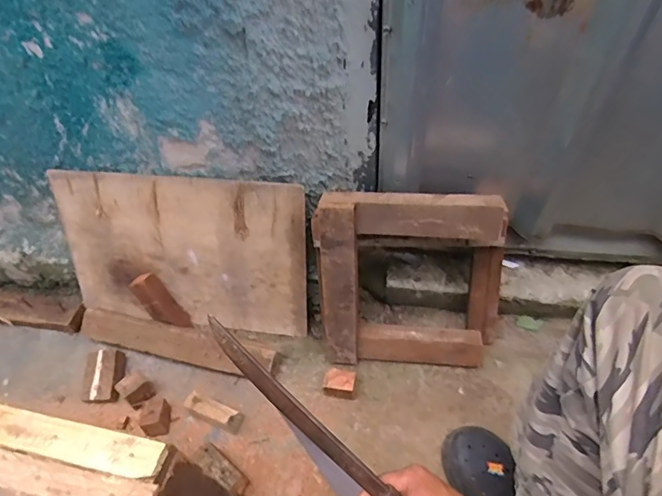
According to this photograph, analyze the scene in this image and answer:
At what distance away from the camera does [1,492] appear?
1.507 feet

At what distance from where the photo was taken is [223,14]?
628 mm

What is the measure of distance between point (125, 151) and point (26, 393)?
1.778 feet

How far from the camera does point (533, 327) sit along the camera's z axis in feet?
3.21

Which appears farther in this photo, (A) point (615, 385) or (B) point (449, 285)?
(B) point (449, 285)

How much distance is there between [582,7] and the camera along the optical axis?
0.57m

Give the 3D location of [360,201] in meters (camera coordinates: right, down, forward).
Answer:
(0.048, -0.075, 0.766)

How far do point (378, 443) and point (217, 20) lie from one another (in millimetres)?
727

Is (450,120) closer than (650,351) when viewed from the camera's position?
No

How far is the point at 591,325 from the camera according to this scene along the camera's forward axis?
47.4 cm

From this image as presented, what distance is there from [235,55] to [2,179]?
2.022 feet

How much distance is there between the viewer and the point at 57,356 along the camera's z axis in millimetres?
1007

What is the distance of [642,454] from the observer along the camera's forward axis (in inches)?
16.37

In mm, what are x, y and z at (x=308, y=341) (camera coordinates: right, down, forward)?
(-47, 197, 1003)

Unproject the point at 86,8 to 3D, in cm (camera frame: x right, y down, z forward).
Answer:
(-33.8, -33.0, 65.6)

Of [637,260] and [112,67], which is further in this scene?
[637,260]

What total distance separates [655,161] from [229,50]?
65.9 centimetres

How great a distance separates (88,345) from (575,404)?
91.8cm

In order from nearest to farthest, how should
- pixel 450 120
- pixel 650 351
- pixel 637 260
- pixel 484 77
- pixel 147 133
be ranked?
pixel 650 351 < pixel 484 77 < pixel 450 120 < pixel 147 133 < pixel 637 260

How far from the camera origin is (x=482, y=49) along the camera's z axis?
626 mm

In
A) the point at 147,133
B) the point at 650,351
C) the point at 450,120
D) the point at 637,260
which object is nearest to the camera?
the point at 650,351

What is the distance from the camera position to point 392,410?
88.7 cm

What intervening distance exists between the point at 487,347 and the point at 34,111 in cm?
93.7
